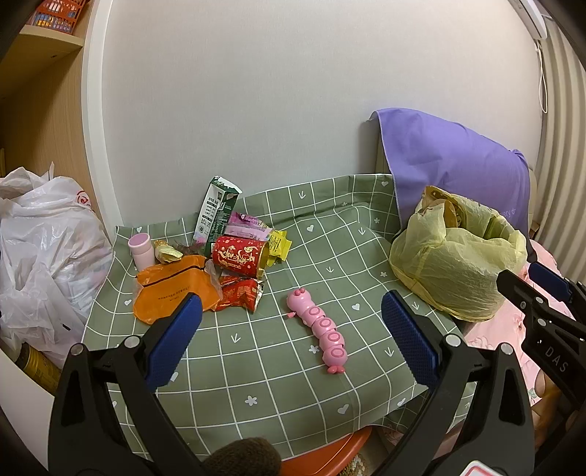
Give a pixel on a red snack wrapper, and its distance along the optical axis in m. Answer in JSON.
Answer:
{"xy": [240, 292], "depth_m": 0.320}

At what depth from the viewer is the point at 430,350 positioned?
2.42 inches

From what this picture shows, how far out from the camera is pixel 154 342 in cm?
6.5

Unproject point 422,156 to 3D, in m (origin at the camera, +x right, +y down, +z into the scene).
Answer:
(0.304, -0.178, 0.429)

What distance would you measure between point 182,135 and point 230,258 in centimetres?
25.6

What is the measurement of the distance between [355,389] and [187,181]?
46.2cm

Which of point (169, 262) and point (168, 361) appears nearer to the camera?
point (168, 361)

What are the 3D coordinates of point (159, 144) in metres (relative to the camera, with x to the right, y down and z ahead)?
(-0.256, -0.176, 0.363)

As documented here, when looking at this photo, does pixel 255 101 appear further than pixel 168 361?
Yes

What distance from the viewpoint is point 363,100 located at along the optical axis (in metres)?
0.426

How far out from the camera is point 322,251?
44.6 cm

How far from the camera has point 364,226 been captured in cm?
44.9

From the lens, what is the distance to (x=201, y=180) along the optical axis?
0.429 metres

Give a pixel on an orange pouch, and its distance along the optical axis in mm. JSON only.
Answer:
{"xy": [172, 289], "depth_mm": 309}

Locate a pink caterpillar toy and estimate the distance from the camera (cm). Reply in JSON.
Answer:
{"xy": [322, 325], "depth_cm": 28.3}

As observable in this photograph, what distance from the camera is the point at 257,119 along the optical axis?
15.65 inches

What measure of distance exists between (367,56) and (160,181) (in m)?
0.531

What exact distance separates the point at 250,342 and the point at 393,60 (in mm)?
653

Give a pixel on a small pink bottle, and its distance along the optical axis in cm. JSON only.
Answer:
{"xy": [140, 248], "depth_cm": 35.8}

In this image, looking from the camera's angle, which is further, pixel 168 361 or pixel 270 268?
pixel 270 268

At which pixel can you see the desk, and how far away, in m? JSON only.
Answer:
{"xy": [330, 234], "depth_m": 0.448}

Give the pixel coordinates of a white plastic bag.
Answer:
[40, 242]

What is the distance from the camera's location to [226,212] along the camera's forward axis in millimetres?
403
